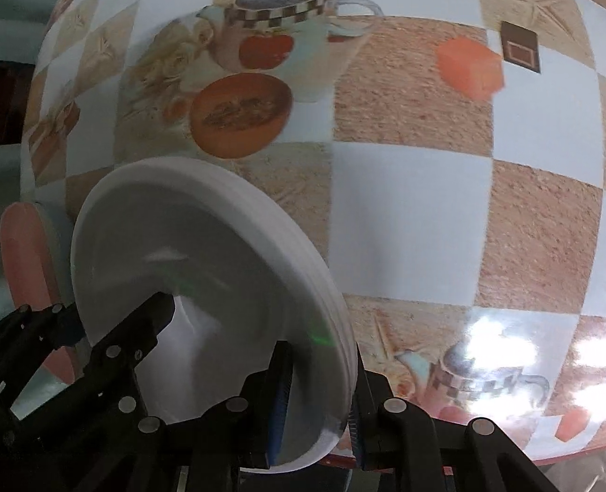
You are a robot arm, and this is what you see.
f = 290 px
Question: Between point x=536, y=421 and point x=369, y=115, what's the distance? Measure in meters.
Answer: I get 0.240 m.

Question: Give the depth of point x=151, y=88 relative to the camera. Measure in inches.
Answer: The depth is 5.9 in.

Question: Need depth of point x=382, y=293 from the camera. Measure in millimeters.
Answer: Roughly 146 mm.

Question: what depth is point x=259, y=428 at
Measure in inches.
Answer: 2.6 in, roughly.

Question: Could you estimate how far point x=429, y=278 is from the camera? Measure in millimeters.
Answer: Roughly 138 mm from the viewpoint.

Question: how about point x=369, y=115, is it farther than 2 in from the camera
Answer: yes

